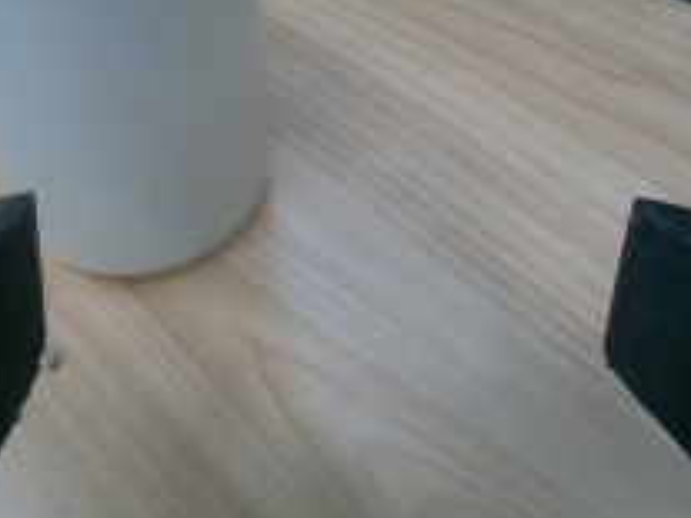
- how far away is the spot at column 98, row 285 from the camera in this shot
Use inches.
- Around 6.6 inches.
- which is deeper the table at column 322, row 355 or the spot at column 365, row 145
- The spot at column 365, row 145.
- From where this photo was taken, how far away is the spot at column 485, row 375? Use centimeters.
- Around 16.0 centimeters.
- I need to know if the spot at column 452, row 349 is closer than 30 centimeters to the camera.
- Yes.
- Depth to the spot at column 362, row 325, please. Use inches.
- Around 6.5 inches.
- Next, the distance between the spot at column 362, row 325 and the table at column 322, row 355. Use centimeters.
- Around 1.2 centimeters.
